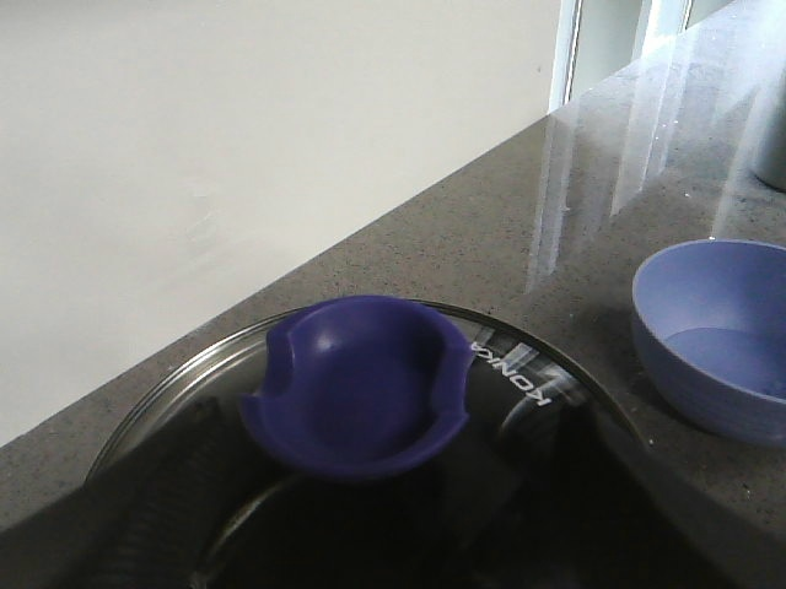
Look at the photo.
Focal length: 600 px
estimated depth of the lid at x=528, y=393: 0.19 metres
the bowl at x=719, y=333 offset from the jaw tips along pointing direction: 0.27 metres
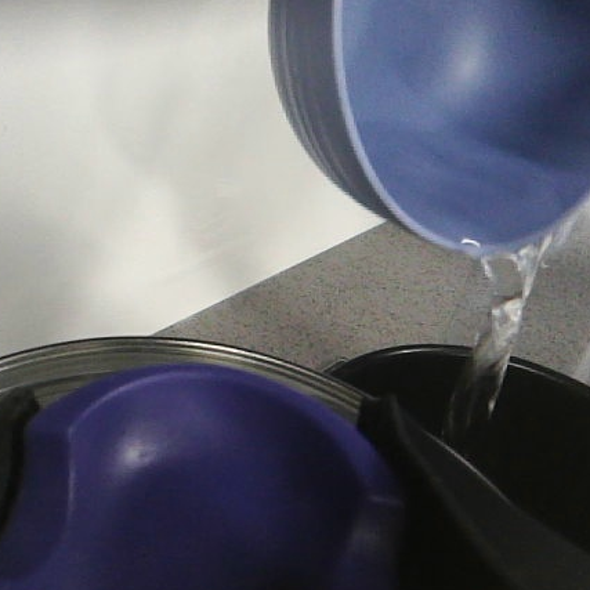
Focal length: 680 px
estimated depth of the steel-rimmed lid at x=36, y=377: 0.17 metres
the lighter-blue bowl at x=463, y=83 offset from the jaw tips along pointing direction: 0.16 metres
